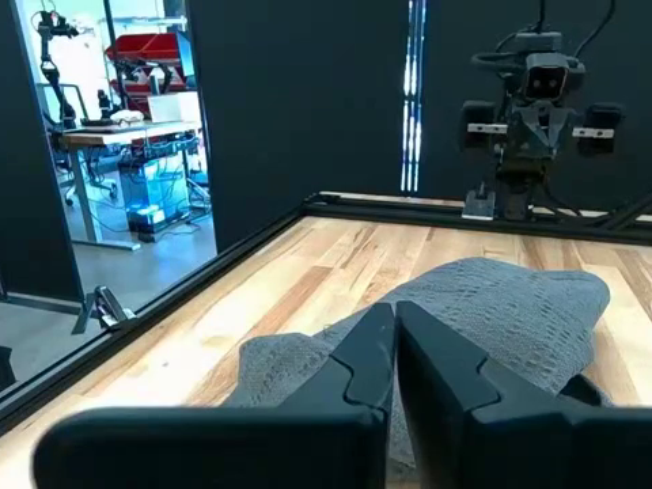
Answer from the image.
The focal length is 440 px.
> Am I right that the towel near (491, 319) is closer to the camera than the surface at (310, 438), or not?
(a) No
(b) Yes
(a)
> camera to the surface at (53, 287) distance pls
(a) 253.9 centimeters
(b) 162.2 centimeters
(a)
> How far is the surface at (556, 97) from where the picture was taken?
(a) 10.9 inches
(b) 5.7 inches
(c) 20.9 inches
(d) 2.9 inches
(c)
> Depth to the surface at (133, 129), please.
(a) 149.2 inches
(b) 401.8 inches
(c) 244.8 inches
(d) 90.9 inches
(a)
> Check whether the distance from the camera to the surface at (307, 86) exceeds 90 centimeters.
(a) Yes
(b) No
(a)
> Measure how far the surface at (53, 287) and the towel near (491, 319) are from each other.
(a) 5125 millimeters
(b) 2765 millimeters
(b)
